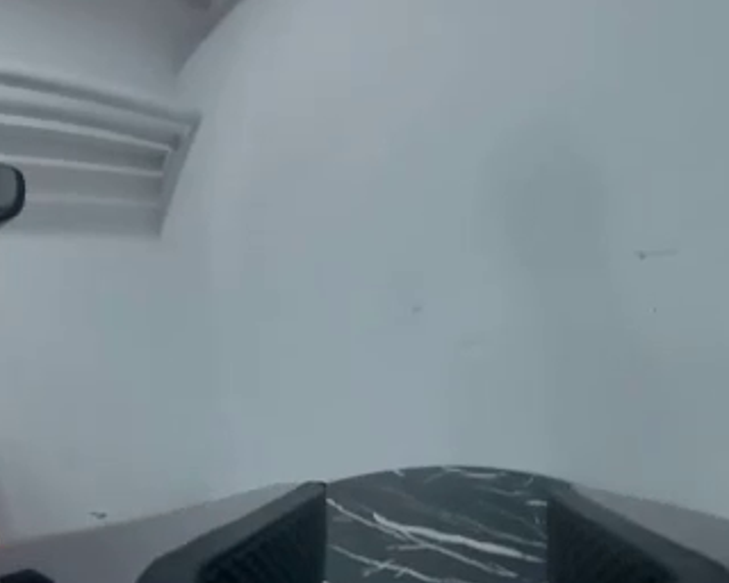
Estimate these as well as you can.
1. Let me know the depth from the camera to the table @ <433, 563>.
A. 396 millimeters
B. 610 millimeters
A
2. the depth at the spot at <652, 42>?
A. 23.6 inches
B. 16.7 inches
B
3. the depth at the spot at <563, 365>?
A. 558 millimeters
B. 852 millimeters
A
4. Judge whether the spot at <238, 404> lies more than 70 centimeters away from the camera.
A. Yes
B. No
A
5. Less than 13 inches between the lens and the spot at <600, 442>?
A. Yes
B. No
B
